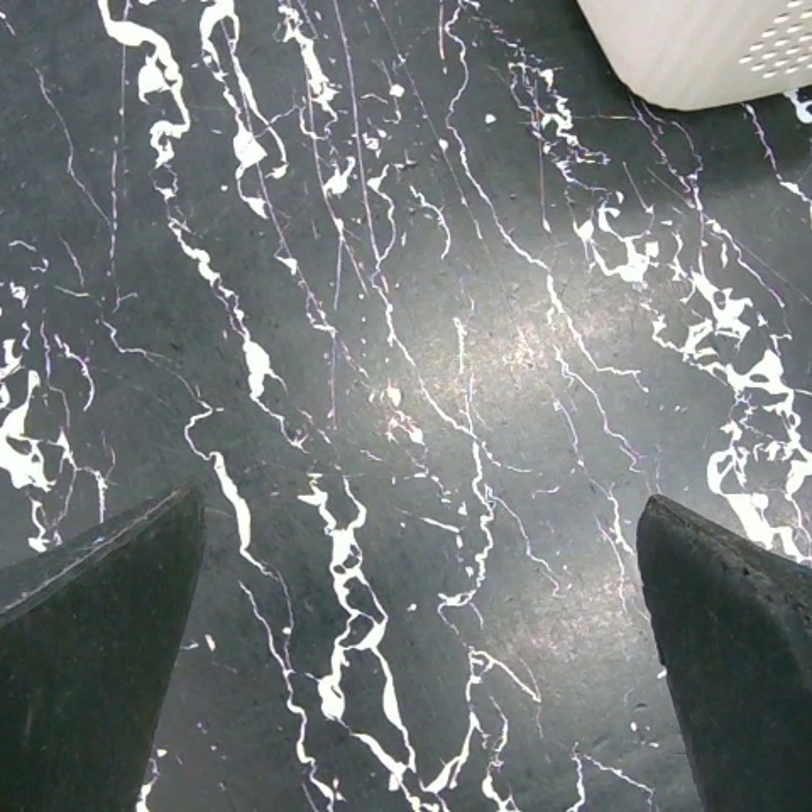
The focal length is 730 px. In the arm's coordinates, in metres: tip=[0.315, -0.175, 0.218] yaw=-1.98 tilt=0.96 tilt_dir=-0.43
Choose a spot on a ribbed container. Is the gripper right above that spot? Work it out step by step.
Ribbed container: at (701, 54)
Spot straight below the gripper: (415, 489)
Gap right in the image ~ 0.120 m
Gap up in the image ~ 0.183 m
Image right, in the arm's axes = (cos(yaw), sin(yaw)) = (cos(-1.98), sin(-1.98)) = (-0.398, -0.917)
Image up, in the arm's axes = (-sin(yaw), cos(yaw)) = (0.917, -0.398)
Move = gap right * image right + gap up * image up = 0.120 * (-0.398, -0.917) + 0.183 * (0.917, -0.398) = (0.120, -0.183) m
New position = tip + move = (0.315, -0.175) + (0.120, -0.183) = (0.435, -0.358) m
Length of the move = sqrt(0.120**2 + (-0.183)**2) = 0.219 m
Lined up (within 0.02 m)? 0.219 >= 0.02, so no
